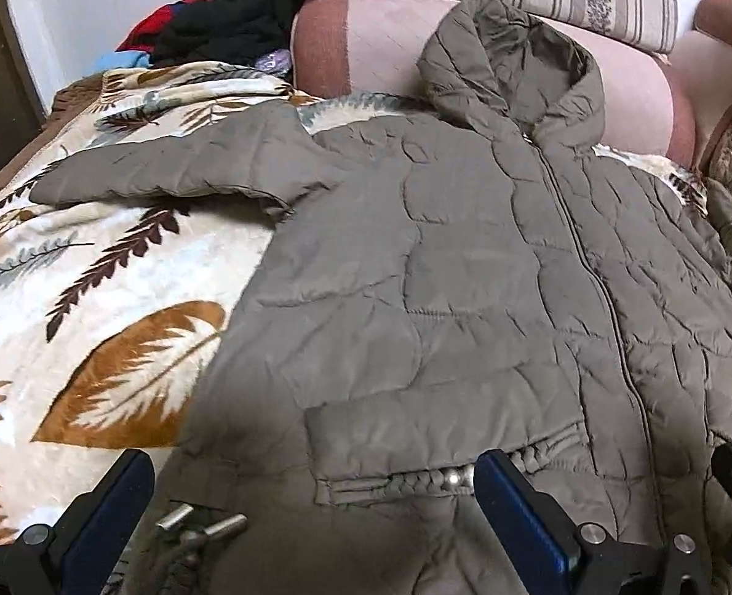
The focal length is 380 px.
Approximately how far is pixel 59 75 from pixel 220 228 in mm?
1109

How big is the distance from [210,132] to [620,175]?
0.484 m

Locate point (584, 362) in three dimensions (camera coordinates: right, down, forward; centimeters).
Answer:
(13.2, 3.4, 19.8)

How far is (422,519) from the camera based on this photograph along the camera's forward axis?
146 millimetres

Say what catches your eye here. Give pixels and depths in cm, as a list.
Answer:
- leaf-patterned blanket (27, 314): 23.3 cm
- grey-brown quilted hooded jacket (472, 277): 23.8 cm

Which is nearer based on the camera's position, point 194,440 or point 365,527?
point 365,527

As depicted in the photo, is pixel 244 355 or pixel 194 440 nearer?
pixel 194 440

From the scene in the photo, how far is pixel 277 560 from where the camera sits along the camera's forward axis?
12.4 cm

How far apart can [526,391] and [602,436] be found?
0.166 ft

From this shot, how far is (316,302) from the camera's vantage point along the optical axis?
21.7cm

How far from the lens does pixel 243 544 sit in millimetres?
127

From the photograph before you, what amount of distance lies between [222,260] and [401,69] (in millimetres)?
464

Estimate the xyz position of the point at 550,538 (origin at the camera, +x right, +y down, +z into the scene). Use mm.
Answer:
(43, 51, 64)

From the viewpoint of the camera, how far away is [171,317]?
0.244 metres

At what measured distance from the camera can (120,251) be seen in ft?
0.944

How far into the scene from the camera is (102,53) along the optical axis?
2.323ft

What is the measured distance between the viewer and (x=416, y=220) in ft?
0.925
